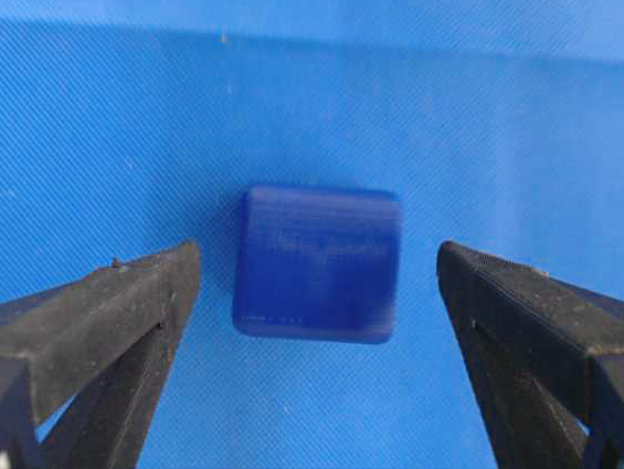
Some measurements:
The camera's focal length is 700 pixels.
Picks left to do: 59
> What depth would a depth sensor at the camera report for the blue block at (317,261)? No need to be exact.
17 cm.
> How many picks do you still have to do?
I have 59 picks left to do.
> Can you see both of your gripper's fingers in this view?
Yes, both are visible.
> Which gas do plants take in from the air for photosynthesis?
Carbon dioxide
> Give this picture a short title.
Dark Blue Square Between Gripper Fingers
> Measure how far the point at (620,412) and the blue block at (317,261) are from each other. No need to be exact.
10 cm.
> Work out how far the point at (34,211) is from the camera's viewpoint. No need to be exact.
21 cm.
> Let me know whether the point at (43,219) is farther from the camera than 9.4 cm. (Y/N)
Y.
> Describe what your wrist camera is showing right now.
I see a dark blue, roughly square object with rounded corners lying on a lighter blue, textured fabric-like surface. My two dark gripper fingers come in from the lower left and lower right, on either side of it. A seam or fold runs across the surface near the top of the view.
